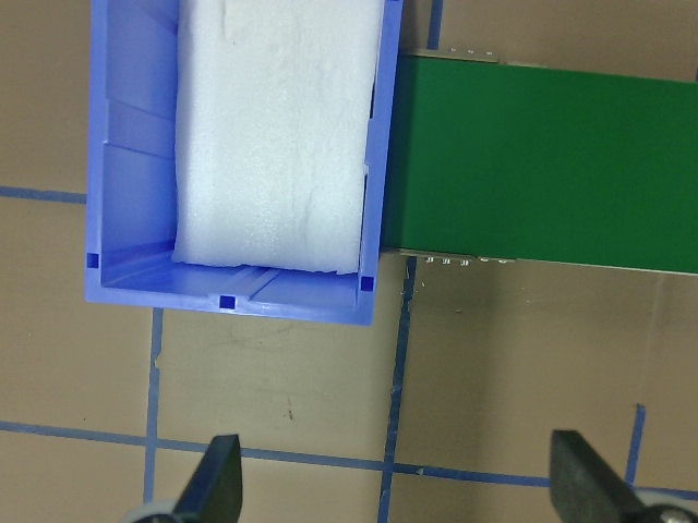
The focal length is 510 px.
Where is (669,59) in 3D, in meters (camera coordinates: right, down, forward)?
(0.282, -0.183, 0.460)

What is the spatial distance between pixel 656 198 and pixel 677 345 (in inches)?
6.80

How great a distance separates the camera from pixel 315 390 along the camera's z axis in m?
0.510

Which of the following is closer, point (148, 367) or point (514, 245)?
point (514, 245)

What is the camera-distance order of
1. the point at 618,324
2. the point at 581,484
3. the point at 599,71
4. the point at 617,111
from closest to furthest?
the point at 581,484
the point at 617,111
the point at 599,71
the point at 618,324

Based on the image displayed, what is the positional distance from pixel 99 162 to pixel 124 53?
3.38 inches

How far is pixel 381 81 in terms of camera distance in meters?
0.344

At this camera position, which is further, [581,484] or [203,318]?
[203,318]

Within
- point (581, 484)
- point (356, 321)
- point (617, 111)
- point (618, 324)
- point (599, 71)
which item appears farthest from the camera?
point (618, 324)

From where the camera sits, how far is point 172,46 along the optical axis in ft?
1.460

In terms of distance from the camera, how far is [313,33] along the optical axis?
43.6 cm

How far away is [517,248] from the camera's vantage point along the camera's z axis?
41.8 cm

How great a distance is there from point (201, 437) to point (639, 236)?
0.450 m

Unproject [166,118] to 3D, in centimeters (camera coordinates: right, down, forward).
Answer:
(-16.6, -12.4, 44.2)

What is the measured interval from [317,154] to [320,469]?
31.5 centimetres

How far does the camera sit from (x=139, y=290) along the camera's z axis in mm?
362

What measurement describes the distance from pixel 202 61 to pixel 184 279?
19.0 centimetres

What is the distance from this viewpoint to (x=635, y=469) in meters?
0.515

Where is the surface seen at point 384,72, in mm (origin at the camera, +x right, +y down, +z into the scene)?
(18, -127, 342)

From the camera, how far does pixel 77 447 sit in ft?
1.718

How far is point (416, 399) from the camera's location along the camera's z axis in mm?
509

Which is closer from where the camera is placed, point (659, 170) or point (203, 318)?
point (659, 170)

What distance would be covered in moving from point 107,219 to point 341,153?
19.5 cm
